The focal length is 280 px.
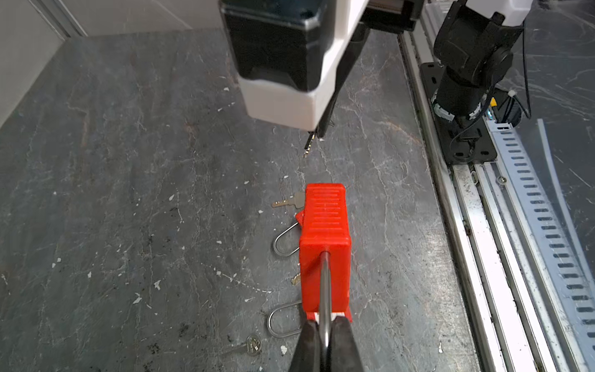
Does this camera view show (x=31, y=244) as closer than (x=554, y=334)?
No

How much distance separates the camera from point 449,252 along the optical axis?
0.320 metres

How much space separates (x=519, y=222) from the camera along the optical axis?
32.1cm

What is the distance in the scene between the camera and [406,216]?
0.350m

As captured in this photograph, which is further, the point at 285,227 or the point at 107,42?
the point at 107,42

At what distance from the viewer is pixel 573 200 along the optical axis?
32.2cm

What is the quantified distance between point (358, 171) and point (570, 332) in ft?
0.921

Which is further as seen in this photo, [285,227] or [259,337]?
[285,227]

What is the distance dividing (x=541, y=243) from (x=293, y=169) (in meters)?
0.324

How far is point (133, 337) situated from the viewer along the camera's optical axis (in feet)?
1.089

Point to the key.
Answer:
(311, 145)

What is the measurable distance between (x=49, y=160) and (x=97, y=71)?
0.203 m

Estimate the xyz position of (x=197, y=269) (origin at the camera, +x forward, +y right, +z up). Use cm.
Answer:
(35.8, -11.9, -9.4)

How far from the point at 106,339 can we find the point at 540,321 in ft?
1.520

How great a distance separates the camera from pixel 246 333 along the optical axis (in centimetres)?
31.5

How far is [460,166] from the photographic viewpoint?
14.66 inches

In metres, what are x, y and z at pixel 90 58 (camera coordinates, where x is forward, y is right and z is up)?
(0.613, -0.415, 0.242)

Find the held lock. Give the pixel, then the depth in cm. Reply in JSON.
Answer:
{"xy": [325, 236], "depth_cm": 10.9}

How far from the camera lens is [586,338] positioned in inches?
10.11
